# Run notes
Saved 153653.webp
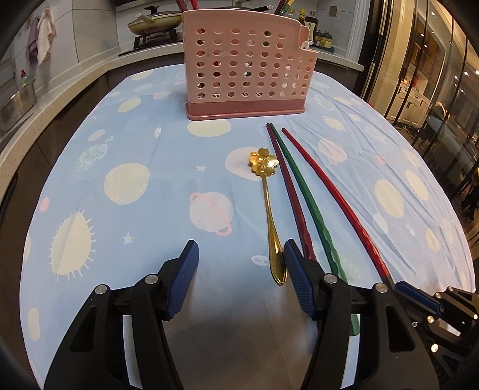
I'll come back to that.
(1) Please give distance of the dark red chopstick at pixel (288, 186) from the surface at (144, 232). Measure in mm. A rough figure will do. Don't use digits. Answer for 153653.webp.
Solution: one hundred twenty-seven millimetres
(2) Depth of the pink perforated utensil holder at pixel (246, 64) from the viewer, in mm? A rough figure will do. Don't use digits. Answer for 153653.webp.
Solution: one hundred eighty-three millimetres
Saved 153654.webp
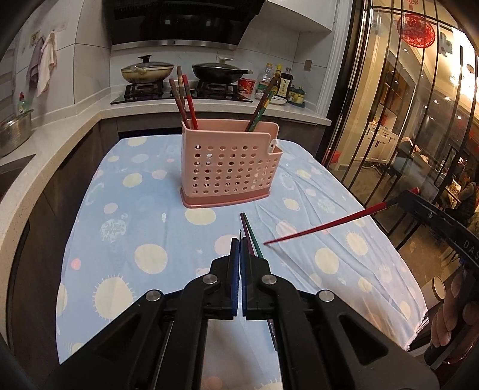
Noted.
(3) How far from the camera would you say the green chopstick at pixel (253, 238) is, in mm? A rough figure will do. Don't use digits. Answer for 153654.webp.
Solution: two hundred ninety-eight millimetres
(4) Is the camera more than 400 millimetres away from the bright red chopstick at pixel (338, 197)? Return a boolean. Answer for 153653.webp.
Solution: false
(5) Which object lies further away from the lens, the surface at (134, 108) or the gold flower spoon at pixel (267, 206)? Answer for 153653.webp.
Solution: the surface at (134, 108)
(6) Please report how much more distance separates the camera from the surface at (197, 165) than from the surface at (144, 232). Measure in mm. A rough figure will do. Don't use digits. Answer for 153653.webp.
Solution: forty-six millimetres
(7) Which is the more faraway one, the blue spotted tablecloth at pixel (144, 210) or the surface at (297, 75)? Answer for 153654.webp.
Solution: the surface at (297, 75)
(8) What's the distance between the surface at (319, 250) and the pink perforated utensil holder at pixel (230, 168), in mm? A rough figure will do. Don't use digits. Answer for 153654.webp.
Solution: two hundred fourteen millimetres
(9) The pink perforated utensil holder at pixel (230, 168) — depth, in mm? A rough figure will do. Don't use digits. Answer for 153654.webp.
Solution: three hundred five millimetres
